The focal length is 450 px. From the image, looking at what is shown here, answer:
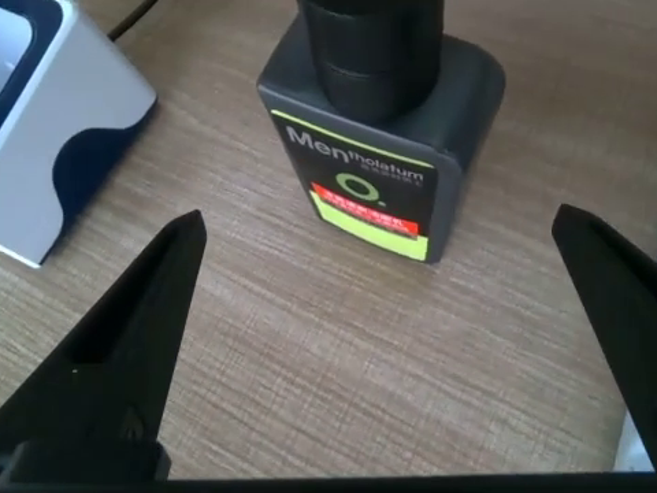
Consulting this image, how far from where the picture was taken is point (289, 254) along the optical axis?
0.210 meters

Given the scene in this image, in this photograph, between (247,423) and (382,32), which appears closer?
(382,32)

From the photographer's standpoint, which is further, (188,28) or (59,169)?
(188,28)

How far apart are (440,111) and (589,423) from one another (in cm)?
14.1

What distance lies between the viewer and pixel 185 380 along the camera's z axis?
19.8cm

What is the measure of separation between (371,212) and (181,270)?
78 millimetres

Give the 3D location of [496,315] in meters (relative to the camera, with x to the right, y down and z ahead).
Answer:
(0.072, 0.030, 0.188)

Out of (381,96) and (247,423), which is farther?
(247,423)

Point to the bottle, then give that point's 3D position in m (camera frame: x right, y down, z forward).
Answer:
(379,112), at (0.013, -0.033, 0.108)

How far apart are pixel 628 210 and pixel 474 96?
0.428 ft

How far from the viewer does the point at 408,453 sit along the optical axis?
0.576 feet

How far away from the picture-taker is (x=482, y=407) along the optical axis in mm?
177

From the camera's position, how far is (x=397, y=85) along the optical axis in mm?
101

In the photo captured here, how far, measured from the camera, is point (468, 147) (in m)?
0.112

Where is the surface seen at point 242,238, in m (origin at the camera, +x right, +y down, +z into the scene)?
(-0.041, -0.004, 0.216)

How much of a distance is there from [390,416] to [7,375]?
17.9 cm

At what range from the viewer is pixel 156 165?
236 mm

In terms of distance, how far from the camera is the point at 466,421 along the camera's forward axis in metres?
0.176
